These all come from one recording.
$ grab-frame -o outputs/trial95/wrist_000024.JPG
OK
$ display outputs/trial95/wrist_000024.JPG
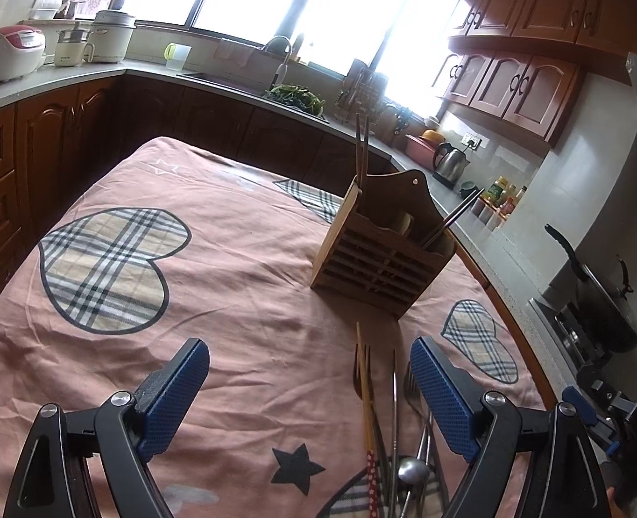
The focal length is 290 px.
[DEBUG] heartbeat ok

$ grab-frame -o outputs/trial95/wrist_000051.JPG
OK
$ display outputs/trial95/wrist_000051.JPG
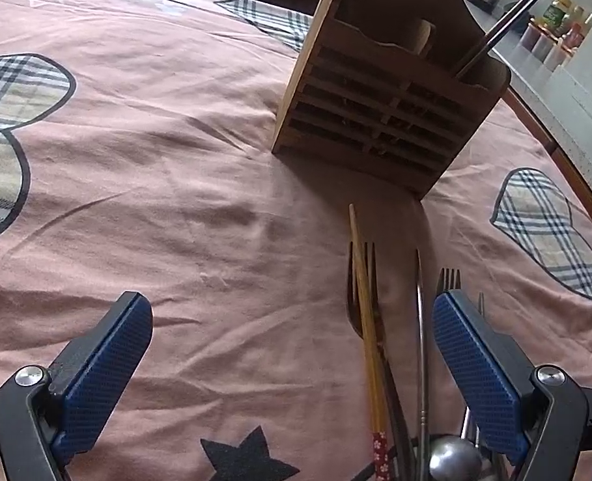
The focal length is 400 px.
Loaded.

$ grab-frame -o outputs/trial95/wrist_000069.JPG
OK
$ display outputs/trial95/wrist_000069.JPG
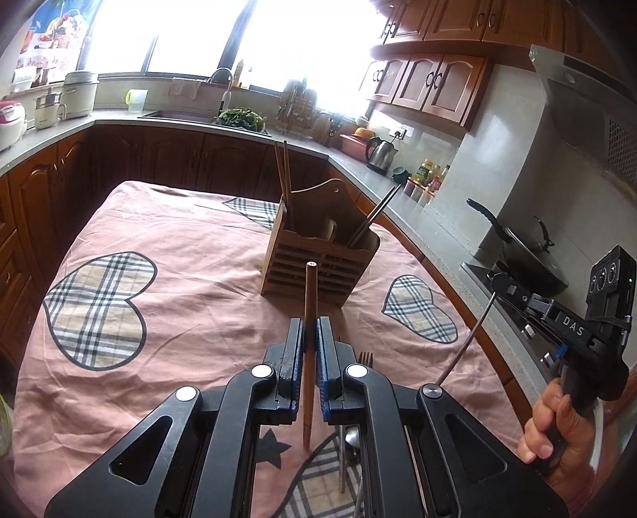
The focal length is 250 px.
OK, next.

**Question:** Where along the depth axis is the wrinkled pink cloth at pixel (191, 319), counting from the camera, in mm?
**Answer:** 282 mm

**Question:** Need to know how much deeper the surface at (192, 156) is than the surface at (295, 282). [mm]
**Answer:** 772 mm

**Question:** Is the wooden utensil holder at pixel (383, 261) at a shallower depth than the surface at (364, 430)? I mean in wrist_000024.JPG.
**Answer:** no

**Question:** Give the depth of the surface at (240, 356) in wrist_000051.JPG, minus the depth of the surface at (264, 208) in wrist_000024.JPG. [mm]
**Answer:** -276 mm

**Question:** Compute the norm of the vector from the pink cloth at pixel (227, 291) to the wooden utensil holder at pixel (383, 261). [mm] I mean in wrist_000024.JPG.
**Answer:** 186 mm

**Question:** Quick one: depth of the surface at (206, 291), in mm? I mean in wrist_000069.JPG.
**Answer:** 328 mm

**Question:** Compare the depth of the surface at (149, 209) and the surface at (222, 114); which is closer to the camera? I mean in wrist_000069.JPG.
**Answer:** the surface at (149, 209)

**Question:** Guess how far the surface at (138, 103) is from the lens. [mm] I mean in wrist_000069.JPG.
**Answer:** 1056 mm

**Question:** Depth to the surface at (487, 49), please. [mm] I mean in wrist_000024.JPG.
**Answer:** 1094 mm

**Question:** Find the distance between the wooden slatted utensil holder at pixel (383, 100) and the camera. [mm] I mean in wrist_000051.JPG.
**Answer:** 269 mm

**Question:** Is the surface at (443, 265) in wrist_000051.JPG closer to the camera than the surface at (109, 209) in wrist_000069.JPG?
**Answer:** yes

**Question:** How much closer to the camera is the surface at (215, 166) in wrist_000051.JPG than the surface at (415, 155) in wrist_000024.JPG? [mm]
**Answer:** 1395 mm

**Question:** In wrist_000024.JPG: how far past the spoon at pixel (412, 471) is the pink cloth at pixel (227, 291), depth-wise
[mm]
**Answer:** 87 mm

